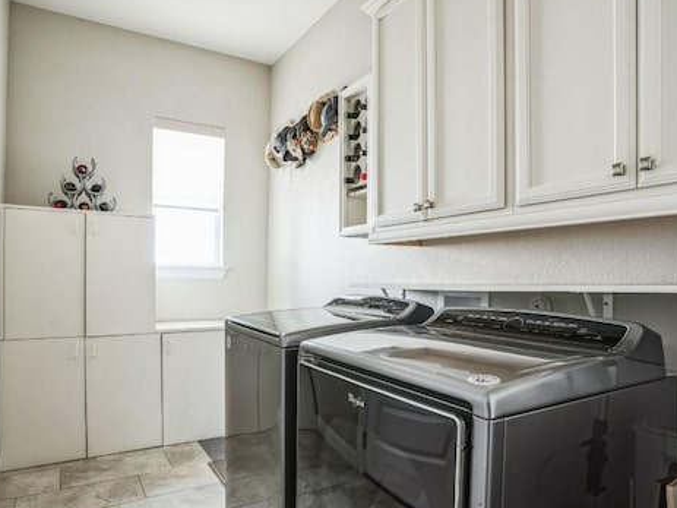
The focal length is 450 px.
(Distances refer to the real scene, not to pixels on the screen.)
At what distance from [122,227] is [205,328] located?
0.91 meters

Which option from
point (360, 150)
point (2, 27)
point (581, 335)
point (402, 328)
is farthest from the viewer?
point (2, 27)

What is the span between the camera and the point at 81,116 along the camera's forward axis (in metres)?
3.20

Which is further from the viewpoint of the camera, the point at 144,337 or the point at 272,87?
the point at 272,87

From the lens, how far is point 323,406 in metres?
1.41

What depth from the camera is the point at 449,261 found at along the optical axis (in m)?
2.14

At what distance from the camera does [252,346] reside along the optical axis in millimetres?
1873

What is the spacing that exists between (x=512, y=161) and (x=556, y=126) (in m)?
0.16

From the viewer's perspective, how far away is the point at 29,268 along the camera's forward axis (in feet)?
8.81

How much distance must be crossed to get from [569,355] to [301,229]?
2411mm

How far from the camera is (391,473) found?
114 centimetres

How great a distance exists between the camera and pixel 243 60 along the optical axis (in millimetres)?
3869

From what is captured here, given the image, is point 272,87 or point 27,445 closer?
point 27,445

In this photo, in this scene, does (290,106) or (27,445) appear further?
(290,106)

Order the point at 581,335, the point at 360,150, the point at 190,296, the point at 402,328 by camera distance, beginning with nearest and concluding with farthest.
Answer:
the point at 581,335 < the point at 402,328 < the point at 360,150 < the point at 190,296

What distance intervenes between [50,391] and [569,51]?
315 centimetres

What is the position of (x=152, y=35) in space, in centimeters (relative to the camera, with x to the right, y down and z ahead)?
(-144, -167, 347)

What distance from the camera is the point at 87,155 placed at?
3210 mm

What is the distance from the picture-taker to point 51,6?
307 cm

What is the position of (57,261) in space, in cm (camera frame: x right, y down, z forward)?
(-179, 5, 276)

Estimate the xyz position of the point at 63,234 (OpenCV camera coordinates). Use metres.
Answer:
(-1.76, -0.12, 2.79)

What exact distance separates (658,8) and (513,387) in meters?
0.93

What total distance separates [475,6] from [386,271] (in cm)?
135
